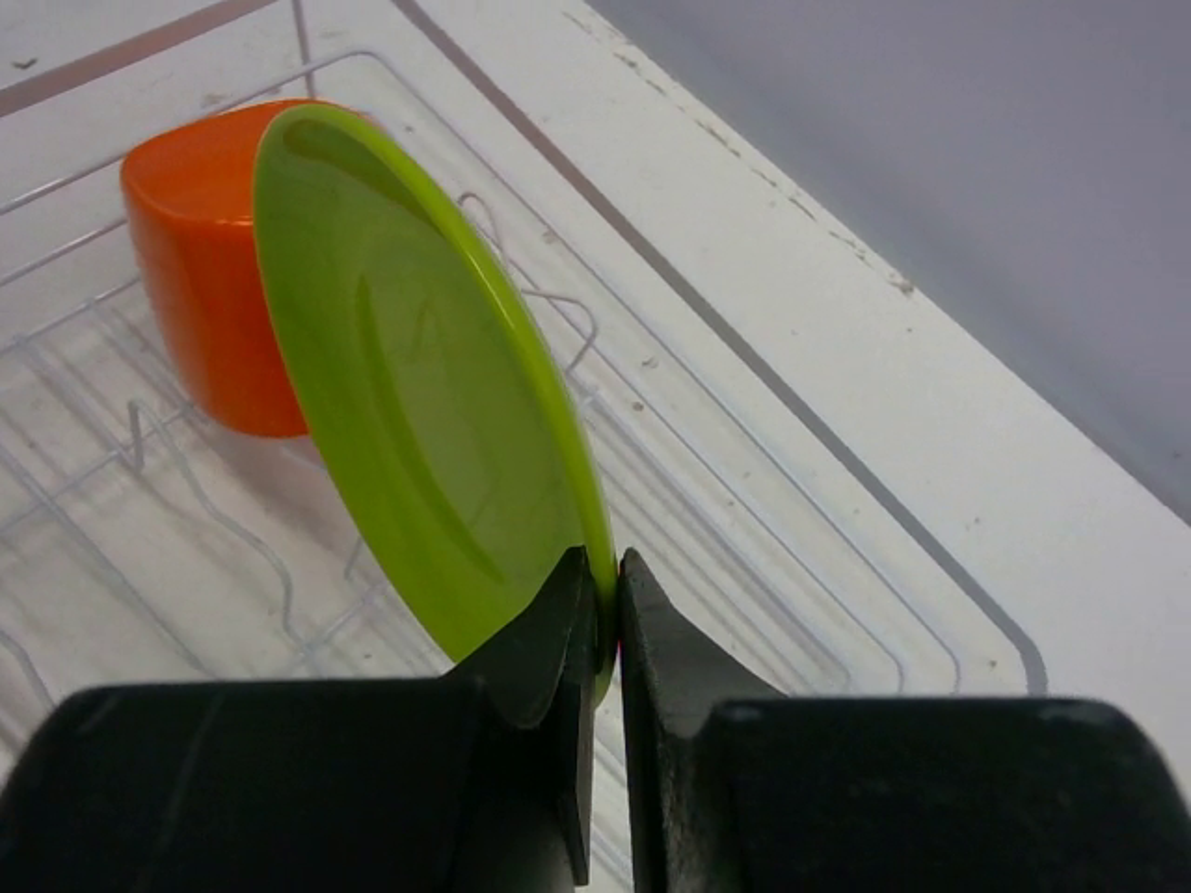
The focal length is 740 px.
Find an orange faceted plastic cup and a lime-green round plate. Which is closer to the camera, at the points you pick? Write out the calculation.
Orange faceted plastic cup: at (188, 177), depth ≈ 23.3 cm
Lime-green round plate: at (423, 373), depth ≈ 18.5 cm
Depths: 18.5 < 23.3
Answer: lime-green round plate
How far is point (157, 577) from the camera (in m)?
0.297
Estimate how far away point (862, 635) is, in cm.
38.8
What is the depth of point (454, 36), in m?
0.436
